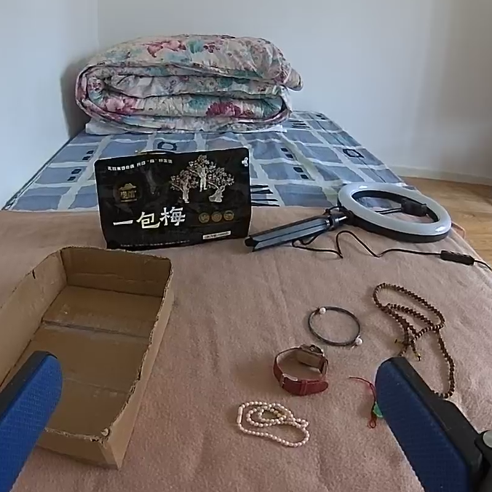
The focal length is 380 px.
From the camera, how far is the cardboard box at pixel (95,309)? about 18.2 in
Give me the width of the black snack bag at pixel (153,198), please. about 5.8 in
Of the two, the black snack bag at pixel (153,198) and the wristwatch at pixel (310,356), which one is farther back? the black snack bag
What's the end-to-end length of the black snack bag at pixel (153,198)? about 9.2 in
